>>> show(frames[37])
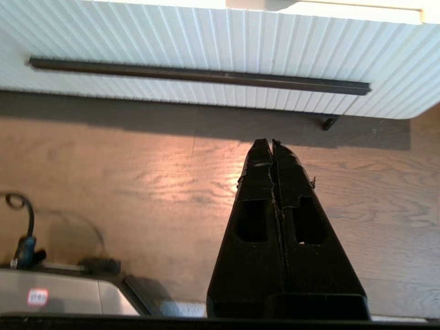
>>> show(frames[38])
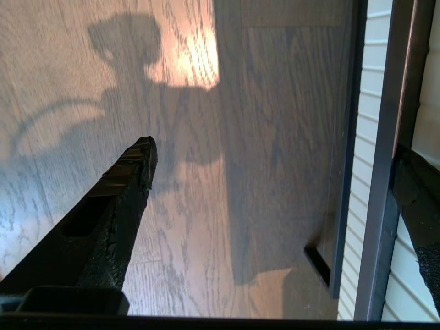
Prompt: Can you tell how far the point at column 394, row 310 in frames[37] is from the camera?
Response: about 66 centimeters

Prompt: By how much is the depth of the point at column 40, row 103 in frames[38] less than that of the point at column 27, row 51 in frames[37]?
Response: 17 centimeters

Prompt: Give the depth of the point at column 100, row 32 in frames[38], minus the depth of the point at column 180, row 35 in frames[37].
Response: -9 centimeters

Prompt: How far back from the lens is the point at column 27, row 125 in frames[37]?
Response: about 83 centimeters

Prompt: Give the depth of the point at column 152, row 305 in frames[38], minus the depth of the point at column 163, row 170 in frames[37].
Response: -29 centimeters

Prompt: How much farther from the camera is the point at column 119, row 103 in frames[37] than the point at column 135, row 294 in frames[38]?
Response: 35 centimeters

